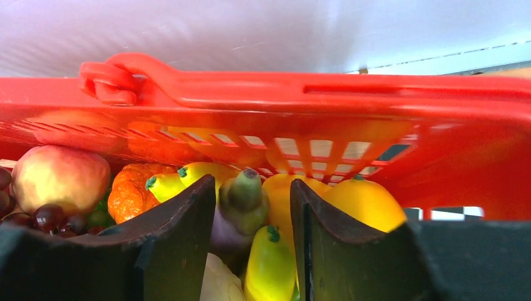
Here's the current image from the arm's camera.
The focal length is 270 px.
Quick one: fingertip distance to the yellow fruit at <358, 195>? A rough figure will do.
56 mm.

